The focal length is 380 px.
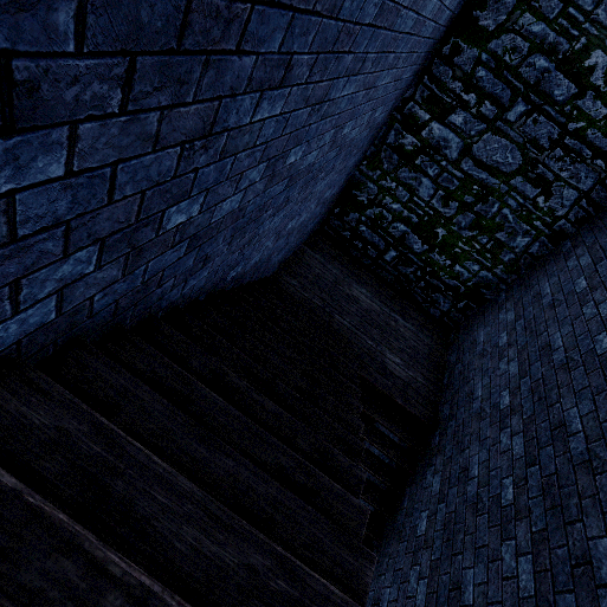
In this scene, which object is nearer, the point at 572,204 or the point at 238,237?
the point at 238,237

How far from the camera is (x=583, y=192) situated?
6.45 metres

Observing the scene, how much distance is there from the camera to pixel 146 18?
1.07 metres

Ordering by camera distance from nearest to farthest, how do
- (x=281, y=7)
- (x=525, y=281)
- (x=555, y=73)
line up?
(x=281, y=7) → (x=555, y=73) → (x=525, y=281)

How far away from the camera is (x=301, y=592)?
1.55m

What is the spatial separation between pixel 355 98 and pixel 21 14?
349 cm

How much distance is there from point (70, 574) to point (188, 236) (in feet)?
5.71

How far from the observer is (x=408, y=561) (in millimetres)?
5016

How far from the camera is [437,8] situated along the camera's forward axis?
4335 millimetres

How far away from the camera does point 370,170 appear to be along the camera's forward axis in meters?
7.73

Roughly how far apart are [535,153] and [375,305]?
13.1 ft

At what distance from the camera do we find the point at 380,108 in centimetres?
545

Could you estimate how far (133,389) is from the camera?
6.36 ft

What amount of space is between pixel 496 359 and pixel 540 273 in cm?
197

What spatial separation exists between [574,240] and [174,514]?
25.1 ft

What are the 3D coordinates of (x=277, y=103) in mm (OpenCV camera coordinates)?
(-147, -1171, 2219)

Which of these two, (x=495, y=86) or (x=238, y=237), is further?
(x=495, y=86)

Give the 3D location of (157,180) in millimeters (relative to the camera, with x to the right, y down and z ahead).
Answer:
(-629, -536, 1667)

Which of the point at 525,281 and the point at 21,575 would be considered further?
the point at 525,281

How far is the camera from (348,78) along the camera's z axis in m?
3.12

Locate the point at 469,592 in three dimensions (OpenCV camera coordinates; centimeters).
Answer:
(173, 301, 390)

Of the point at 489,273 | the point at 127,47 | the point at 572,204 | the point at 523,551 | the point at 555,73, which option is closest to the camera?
the point at 127,47

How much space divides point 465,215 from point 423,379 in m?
3.35
